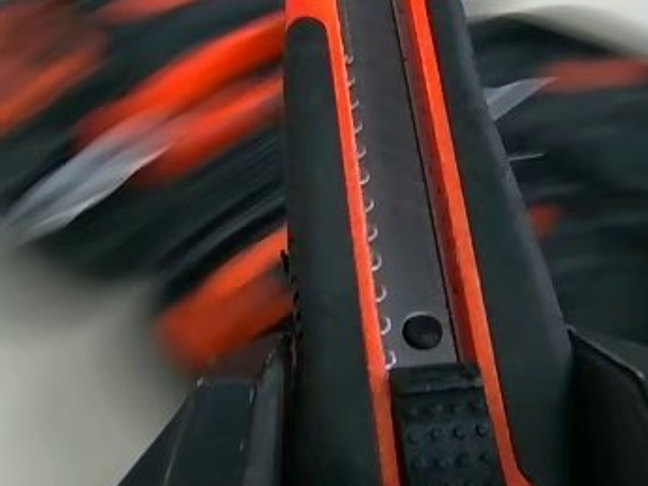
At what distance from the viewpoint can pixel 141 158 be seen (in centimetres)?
23.7

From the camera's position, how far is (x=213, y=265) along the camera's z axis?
20.9 cm

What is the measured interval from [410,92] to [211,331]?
0.335ft

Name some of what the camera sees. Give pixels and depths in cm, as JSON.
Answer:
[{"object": "knife", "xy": [367, 243], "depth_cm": 9.7}]

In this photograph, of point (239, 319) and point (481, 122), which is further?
point (239, 319)

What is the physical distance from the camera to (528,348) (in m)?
0.08

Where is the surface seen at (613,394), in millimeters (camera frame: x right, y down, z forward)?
(29, 15, 72)

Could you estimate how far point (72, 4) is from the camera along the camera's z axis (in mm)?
293

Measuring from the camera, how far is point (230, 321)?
196 mm

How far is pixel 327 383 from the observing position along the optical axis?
82 millimetres

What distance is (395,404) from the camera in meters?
0.08

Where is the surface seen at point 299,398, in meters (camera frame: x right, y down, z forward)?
(-0.003, 0.018, 0.083)

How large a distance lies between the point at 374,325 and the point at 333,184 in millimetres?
24

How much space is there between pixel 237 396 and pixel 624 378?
3.9 centimetres

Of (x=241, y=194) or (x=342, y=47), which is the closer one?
(x=342, y=47)

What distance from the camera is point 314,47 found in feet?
0.40

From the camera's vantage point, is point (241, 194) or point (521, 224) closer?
point (521, 224)

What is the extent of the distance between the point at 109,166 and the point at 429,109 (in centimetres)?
14.8
